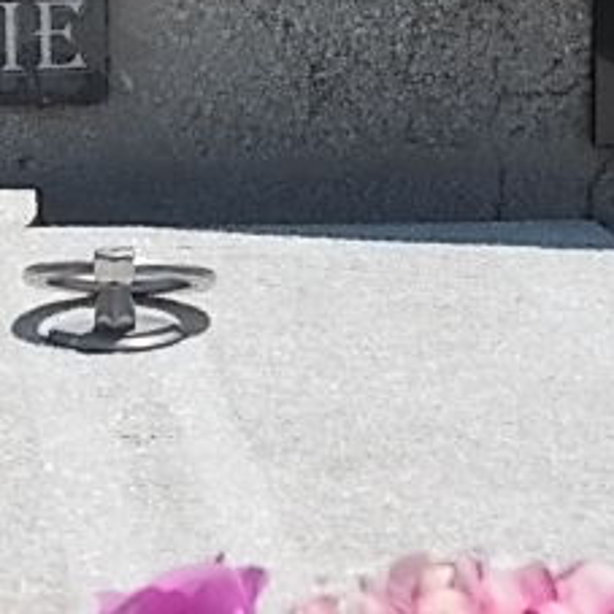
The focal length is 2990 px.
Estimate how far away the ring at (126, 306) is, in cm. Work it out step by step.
Edges: (26, 282), (206, 312)
Physical size ~ 11.9 cm
Apparent size = sqrt((206 - 26)**2 + (312 - 282)**2) = 182 px
Depth = focal length * physical size / apparent size = 2990 * 11.9 / 182 = 195.5 cm
